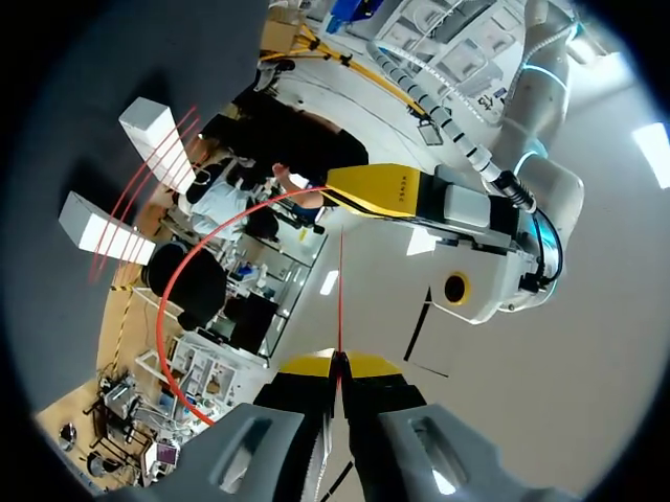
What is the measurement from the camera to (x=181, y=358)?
3.197 meters

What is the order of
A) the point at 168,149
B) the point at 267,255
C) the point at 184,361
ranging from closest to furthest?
the point at 168,149, the point at 184,361, the point at 267,255

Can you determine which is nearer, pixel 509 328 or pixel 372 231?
pixel 509 328

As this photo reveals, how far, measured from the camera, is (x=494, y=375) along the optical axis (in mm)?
1015

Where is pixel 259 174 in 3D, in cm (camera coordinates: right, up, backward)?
(-74.3, 74.7, -183.2)

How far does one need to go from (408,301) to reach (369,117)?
2.193 m

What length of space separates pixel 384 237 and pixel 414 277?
4.348 feet

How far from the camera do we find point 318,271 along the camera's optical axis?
18.997 ft

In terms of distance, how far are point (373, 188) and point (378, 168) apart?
11 mm

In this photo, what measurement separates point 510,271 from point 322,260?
19.232 feet

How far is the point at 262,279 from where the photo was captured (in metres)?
3.121

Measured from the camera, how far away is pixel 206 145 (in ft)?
5.646

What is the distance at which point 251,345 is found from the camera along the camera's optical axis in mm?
2016

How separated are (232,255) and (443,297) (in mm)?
2047

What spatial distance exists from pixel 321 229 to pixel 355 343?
1.983 meters

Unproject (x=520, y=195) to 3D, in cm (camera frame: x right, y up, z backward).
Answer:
(10.2, 3.4, -9.0)

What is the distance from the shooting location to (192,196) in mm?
1044

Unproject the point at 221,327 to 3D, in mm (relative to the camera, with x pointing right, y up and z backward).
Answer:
(-3046, -1855, -4868)

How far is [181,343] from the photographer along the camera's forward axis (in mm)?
3294

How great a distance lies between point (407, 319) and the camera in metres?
2.142

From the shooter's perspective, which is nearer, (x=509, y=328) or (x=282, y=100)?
(x=509, y=328)

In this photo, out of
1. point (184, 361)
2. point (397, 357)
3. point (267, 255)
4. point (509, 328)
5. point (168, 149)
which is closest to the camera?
point (168, 149)

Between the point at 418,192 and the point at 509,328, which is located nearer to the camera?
the point at 418,192
